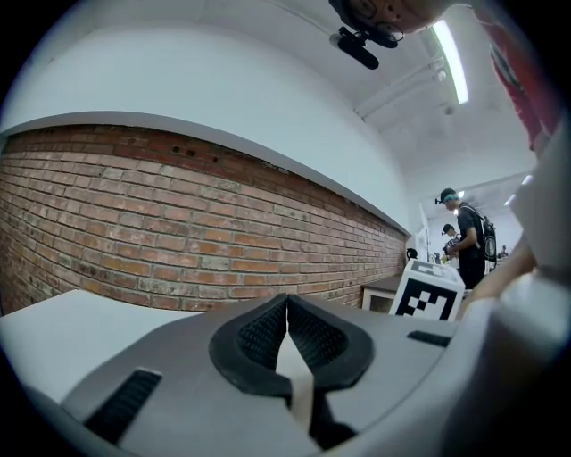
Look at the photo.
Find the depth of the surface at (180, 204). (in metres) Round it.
0.48 metres.
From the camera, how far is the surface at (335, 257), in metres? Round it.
0.91 metres.
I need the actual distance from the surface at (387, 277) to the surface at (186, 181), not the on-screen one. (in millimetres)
2168 millimetres.
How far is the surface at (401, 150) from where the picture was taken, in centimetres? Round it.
218 centimetres.
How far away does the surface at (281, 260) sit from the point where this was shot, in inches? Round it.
27 inches.
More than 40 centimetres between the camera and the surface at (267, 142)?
Yes.
